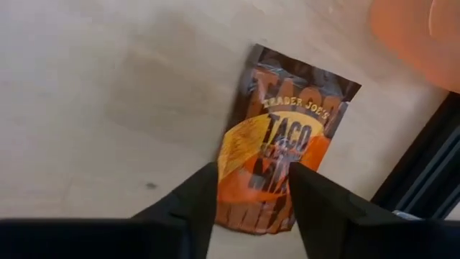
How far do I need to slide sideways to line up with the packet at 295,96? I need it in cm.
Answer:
right: 3.2 cm
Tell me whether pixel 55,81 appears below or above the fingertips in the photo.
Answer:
above
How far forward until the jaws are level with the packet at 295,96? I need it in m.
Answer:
0.059 m
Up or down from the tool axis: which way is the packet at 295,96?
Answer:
up
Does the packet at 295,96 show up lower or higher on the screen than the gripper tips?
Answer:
higher
